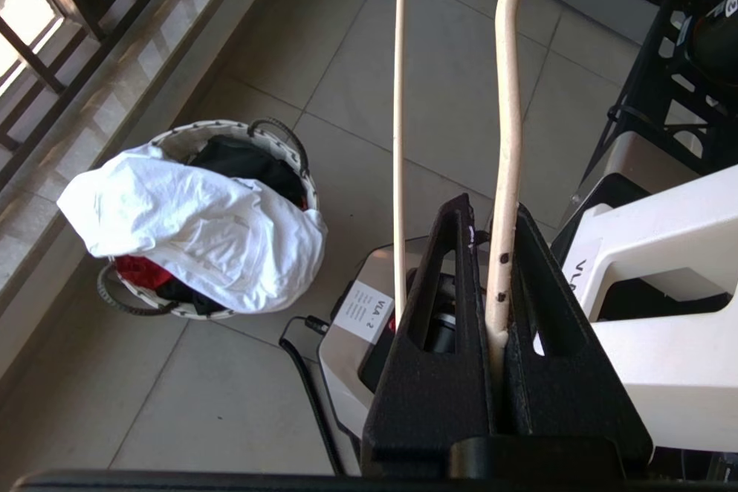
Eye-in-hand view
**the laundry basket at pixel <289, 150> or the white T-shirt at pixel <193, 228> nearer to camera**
white T-shirt

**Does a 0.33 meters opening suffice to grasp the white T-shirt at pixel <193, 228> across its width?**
Yes.

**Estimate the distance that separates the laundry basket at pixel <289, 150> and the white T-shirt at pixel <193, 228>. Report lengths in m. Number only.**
0.231

